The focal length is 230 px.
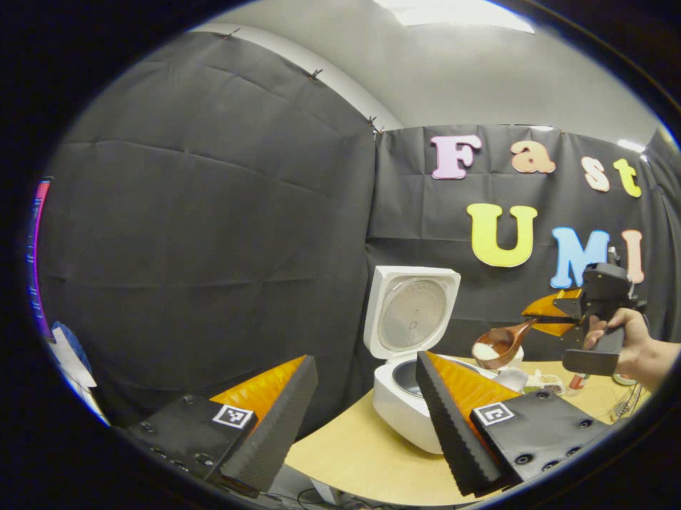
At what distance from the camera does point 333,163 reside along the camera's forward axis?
1.006 m

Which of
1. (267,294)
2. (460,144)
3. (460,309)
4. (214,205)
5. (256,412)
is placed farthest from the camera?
(460,144)

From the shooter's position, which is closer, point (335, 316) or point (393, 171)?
point (335, 316)

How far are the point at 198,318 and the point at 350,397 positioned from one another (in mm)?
981

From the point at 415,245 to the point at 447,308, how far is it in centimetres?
56.1

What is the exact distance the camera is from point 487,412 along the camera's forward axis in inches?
2.10

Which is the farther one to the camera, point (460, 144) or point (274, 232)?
point (460, 144)

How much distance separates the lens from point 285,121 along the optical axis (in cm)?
74.3

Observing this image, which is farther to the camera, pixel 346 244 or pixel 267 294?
pixel 346 244

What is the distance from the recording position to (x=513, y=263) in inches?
30.38

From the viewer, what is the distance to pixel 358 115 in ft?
3.858

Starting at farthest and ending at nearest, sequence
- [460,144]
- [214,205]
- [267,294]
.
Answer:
1. [460,144]
2. [267,294]
3. [214,205]

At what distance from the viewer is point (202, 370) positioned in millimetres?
516

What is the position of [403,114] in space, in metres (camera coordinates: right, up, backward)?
(0.819, 2.287, -2.547)

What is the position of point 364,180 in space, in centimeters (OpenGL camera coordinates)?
(12.6, 47.5, -120.8)

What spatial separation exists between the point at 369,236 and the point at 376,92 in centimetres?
252.9

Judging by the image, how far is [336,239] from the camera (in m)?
1.030

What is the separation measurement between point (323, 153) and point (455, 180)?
0.670m

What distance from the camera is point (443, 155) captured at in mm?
1056

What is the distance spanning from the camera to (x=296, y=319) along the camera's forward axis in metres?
0.838

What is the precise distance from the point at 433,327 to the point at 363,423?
13.82 inches

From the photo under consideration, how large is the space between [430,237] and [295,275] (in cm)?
65.1

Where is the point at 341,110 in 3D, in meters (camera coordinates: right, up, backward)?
(-0.022, 0.915, -1.029)
